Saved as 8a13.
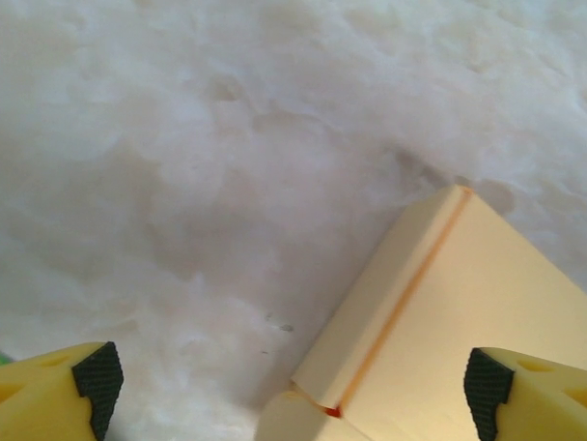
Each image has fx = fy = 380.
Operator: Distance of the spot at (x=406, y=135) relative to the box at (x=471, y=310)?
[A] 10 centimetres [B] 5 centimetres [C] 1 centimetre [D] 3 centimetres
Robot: [A]
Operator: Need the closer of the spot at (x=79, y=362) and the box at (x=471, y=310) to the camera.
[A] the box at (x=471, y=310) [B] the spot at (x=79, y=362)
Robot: [B]
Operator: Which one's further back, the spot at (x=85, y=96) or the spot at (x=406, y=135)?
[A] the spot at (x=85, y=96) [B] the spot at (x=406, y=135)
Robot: [B]
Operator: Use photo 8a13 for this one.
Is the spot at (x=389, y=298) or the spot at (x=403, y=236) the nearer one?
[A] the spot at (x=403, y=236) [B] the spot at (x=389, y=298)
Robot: [B]
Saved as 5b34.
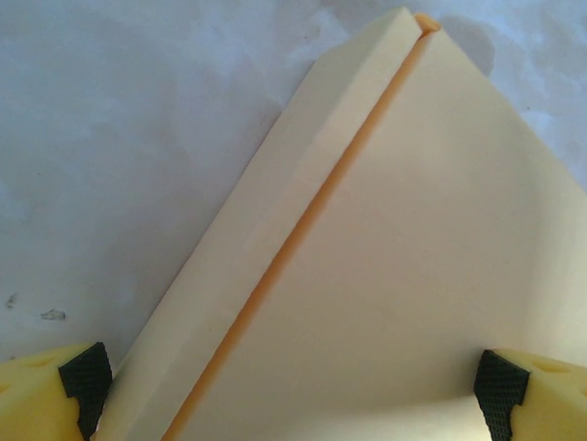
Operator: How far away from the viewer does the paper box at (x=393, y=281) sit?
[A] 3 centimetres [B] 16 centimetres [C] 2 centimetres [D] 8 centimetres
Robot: [D]
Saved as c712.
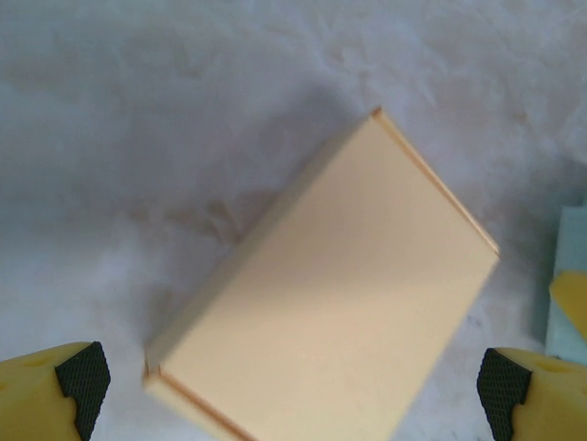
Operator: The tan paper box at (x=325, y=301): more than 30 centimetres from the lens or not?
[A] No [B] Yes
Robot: [A]
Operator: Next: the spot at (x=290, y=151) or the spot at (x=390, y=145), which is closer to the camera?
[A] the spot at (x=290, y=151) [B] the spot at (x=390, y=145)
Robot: [B]
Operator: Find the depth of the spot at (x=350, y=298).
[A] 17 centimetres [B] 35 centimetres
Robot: [A]
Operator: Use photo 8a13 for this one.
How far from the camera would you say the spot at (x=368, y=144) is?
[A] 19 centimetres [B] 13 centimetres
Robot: [A]
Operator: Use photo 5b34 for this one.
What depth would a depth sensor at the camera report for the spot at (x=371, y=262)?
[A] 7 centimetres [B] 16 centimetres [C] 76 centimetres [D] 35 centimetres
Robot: [A]
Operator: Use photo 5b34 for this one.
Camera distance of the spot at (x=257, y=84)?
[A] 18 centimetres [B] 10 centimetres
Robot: [B]
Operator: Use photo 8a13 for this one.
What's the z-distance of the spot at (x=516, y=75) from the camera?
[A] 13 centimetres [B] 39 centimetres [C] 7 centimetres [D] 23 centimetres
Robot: [D]
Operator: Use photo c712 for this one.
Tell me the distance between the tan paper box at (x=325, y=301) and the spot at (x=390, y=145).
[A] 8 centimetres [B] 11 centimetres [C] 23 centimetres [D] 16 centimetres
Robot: [A]
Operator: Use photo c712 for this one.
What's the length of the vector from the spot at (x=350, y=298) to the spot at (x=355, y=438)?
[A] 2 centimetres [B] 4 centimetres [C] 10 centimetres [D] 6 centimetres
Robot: [D]
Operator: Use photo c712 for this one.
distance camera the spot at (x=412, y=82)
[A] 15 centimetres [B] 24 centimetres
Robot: [B]
